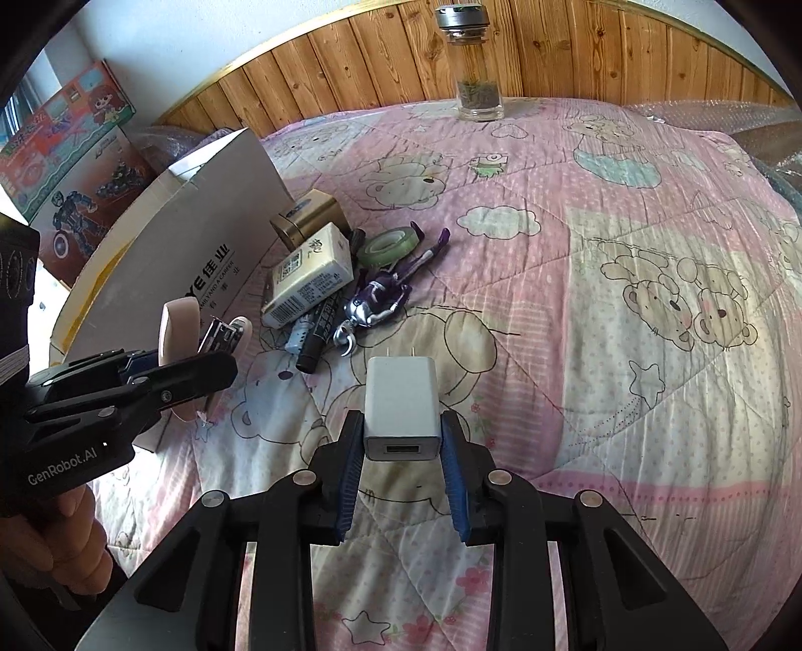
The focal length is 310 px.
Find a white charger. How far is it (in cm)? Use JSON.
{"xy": [402, 405], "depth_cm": 11.8}
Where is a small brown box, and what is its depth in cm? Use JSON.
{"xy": [316, 209], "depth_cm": 22.9}
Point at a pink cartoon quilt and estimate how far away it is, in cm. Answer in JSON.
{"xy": [608, 313], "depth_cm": 16.7}
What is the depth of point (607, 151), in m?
0.255
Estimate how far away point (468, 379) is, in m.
0.172
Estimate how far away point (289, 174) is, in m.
0.394
